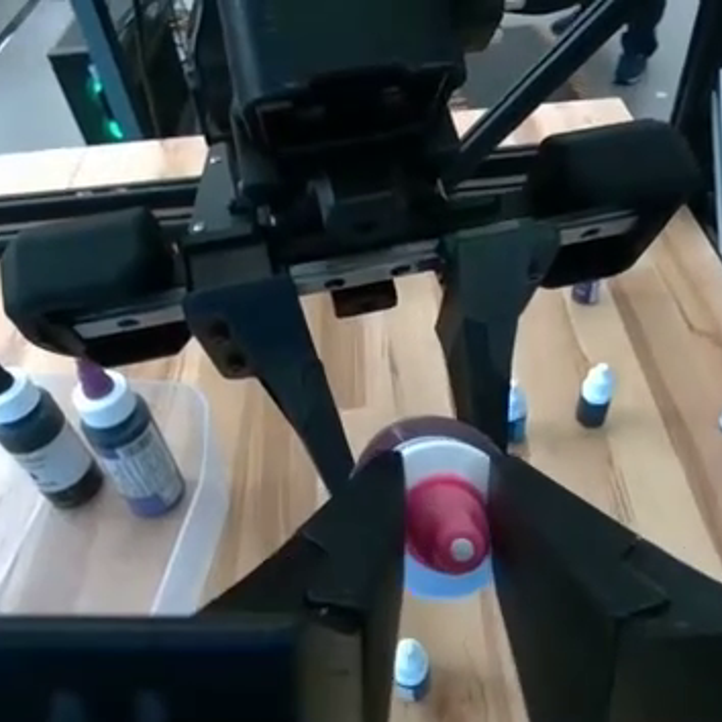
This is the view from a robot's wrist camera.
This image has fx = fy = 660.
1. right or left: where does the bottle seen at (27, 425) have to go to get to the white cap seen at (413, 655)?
right
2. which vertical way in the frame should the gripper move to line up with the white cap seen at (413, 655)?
down
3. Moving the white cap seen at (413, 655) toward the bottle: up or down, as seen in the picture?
up
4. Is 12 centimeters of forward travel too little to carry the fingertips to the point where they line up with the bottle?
yes
